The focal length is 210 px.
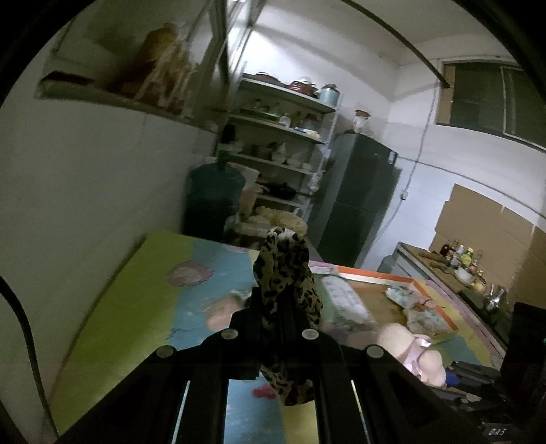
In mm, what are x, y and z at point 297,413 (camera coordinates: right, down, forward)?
(29, 190, 170)

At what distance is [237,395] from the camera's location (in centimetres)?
17.8

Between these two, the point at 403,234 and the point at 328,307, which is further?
the point at 403,234

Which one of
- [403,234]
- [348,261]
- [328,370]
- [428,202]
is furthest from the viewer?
[348,261]

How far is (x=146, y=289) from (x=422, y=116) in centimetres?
269.7

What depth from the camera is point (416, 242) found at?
1678 millimetres

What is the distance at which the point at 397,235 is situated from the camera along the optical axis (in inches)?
76.59

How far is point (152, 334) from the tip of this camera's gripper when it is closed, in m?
0.190

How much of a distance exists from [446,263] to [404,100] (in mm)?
2050

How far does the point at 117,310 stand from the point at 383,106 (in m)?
3.085

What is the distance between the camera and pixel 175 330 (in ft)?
0.766

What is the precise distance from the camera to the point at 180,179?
2.284ft

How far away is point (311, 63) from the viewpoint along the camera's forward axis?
1735 millimetres

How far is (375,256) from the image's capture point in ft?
7.320

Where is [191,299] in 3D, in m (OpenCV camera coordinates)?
(-0.120, 0.092, 0.294)

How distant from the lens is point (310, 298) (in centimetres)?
12.3

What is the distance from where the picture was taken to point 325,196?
84.44 inches

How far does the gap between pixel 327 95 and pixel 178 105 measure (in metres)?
1.818

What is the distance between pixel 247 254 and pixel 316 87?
2.307 m

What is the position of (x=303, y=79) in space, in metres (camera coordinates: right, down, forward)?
(0.317, -1.553, 1.598)

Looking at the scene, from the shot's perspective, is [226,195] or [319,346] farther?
[226,195]

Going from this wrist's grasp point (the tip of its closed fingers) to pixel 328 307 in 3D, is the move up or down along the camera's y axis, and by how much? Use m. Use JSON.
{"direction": "down", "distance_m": 0.056}

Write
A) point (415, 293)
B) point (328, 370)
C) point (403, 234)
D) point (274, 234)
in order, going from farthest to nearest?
1. point (403, 234)
2. point (415, 293)
3. point (274, 234)
4. point (328, 370)

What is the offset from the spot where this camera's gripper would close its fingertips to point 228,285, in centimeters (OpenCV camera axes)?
(-7.2, 4.4, 22.1)

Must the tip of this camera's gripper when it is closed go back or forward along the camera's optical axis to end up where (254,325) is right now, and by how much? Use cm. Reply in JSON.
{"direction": "back", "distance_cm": 4.5}

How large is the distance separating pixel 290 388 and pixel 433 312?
476mm

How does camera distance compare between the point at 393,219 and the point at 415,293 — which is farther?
the point at 393,219
